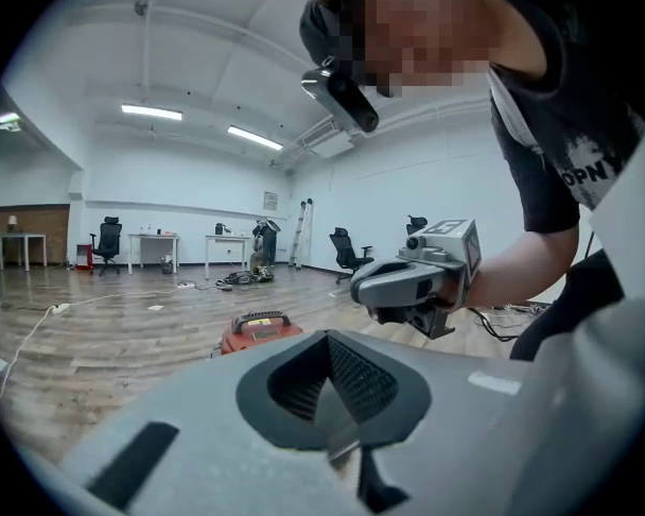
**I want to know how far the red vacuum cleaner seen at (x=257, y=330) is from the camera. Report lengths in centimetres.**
38.5 cm from the camera.

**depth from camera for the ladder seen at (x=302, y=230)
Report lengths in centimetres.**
Depth: 430.2 cm.

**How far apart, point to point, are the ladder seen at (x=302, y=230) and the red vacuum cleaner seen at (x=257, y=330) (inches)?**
It comes to 159.2 in.

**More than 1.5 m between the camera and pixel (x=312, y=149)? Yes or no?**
yes

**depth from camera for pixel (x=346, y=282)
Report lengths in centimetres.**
That's 289.9 cm.

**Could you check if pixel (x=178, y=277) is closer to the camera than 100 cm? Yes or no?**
no

